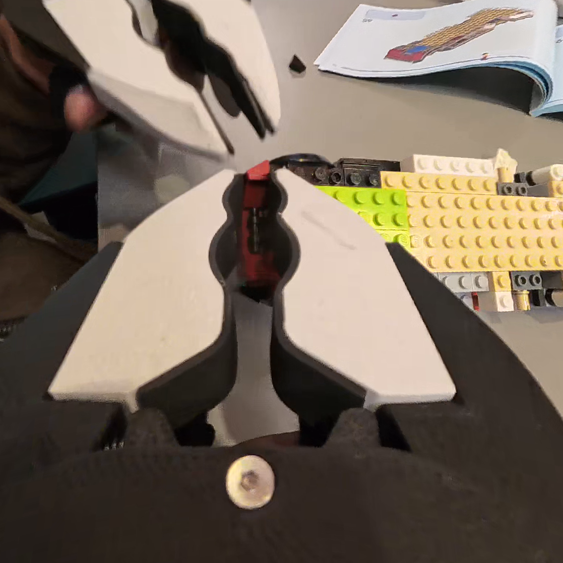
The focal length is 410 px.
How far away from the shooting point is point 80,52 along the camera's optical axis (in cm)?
12.6

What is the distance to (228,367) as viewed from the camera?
80 mm

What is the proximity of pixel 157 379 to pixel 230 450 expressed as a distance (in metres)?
0.02

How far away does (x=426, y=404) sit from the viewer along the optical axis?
69mm

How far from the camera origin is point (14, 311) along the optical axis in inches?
7.37

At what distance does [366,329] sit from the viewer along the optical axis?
0.08 meters

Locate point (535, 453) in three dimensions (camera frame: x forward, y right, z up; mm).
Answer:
(64, 35, -23)

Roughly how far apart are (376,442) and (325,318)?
0.075 feet

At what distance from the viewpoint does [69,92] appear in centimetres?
14.6

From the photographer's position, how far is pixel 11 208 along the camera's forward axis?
217 mm

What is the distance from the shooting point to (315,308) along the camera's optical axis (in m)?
0.08

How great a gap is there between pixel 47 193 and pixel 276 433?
32.0 cm

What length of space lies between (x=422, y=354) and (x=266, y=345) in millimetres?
131

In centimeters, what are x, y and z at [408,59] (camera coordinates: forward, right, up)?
(30.5, 10.3, 17.8)

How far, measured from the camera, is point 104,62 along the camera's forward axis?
12.6 cm

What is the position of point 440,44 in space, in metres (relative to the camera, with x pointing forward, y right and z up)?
(0.303, 0.128, 0.190)
